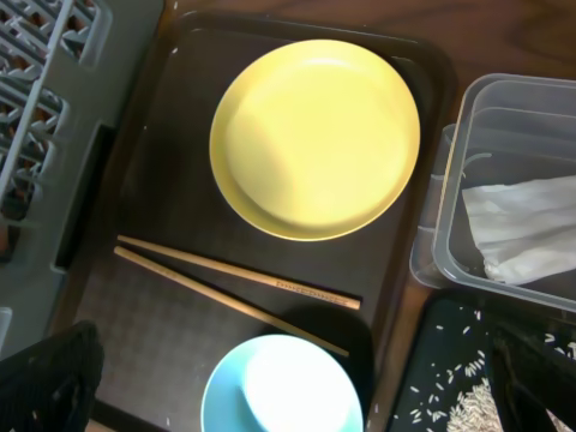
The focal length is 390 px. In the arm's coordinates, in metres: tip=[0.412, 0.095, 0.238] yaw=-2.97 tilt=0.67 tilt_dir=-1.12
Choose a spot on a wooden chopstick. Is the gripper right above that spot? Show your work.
Wooden chopstick: pixel (342, 300)
Where the gripper would land: (350, 315)
Gap right in the picture ≈ -0.006 m
Gap up in the picture ≈ 0.012 m
Picture right, in the arm's axes = (cos(yaw), sin(yaw)) = (cos(-2.97), sin(-2.97)) = (-0.985, -0.171)
Picture up, in the arm's axes = (-sin(yaw), cos(yaw)) = (0.171, -0.985)
Move = gap right × picture right + gap up × picture up = -0.006 × (-0.985, -0.171) + 0.012 × (0.171, -0.985) = (0.008, -0.011) m
New position = tip + move = (0.412, 0.095) + (0.008, -0.011) = (0.420, 0.084) m
Distance to move = √(0.008² + (-0.011)²) = 0.014 m
Lined up (within 0.02 m)? 0.014 < 0.02, so yes
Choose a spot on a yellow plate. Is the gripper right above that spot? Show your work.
Yellow plate: pixel (315, 132)
Where the gripper would land: (350, 315)
Gap right in the picture ≈ -0.028 m
Gap up in the picture ≈ 0.164 m
Picture right, in the arm's axes = (cos(yaw), sin(yaw)) = (cos(-2.97), sin(-2.97)) = (-0.985, -0.171)
Picture up, in the arm's axes = (-sin(yaw), cos(yaw)) = (0.171, -0.985)
Move = gap right × picture right + gap up × picture up = -0.028 × (-0.985, -0.171) + 0.164 × (0.171, -0.985) = (0.056, -0.157) m
New position = tip + move = (0.412, 0.095) + (0.056, -0.157) = (0.468, -0.062) m
Distance to move = √(0.056² + (-0.157)²) = 0.167 m
Lined up (within 0.02 m)? 0.167 ≥ 0.02, so no
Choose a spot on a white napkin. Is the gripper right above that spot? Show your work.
White napkin: pixel (552, 226)
Where the gripper would land: (350, 315)
Gap right in the picture ≈ 0.154 m
Gap up in the picture ≈ 0.068 m
Picture right, in the arm's axes = (cos(yaw), sin(yaw)) = (cos(-2.97), sin(-2.97)) = (-0.985, -0.171)
Picture up, in the arm's axes = (-sin(yaw), cos(yaw)) = (0.171, -0.985)
Move = gap right × picture right + gap up × picture up = 0.154 × (-0.985, -0.171) + 0.068 × (0.171, -0.985) = (-0.140, -0.093) m
New position = tip + move = (0.412, 0.095) + (-0.140, -0.093) = (0.272, 0.002) m
Distance to move = √((-0.140)² + (-0.093)²) = 0.168 m
Lined up (within 0.02 m)? 0.168 ≥ 0.02, so no
